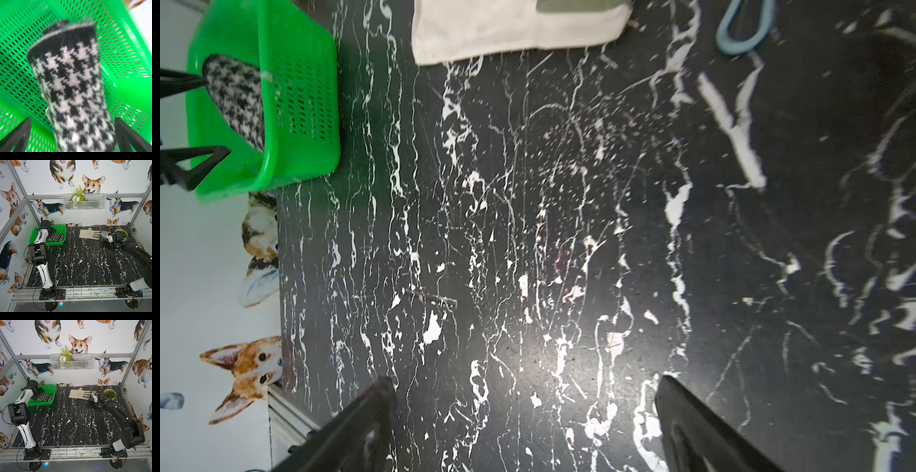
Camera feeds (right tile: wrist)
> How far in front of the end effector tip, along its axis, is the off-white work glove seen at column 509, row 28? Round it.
roughly 10 inches
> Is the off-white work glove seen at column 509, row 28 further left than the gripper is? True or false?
true
